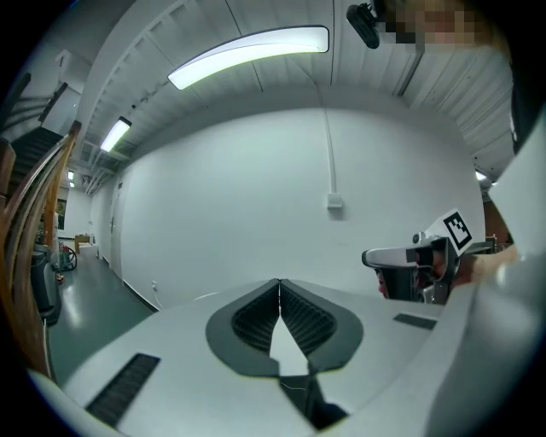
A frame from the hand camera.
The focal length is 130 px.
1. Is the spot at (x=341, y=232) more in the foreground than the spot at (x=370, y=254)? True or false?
false
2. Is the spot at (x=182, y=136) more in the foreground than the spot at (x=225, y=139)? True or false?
false
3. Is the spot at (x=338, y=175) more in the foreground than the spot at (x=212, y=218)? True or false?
true
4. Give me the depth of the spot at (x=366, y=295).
around 65.5 centimetres
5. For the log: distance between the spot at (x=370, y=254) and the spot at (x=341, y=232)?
around 65.5 centimetres
